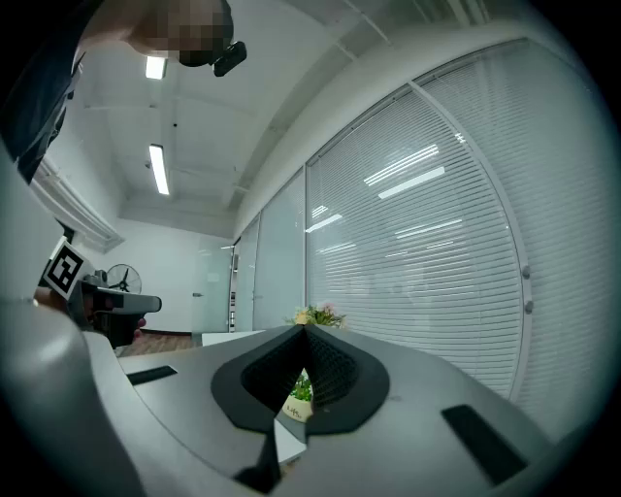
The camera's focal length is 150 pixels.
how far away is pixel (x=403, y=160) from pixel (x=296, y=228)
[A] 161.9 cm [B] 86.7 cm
[B]
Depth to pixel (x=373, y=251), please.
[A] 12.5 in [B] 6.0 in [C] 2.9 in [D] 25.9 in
[D]
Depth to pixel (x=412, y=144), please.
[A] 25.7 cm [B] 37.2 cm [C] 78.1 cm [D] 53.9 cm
[D]
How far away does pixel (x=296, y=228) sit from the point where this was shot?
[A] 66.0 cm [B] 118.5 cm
[B]
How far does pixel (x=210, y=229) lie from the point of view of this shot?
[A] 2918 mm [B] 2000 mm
[A]
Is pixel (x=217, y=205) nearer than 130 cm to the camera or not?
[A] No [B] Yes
[A]
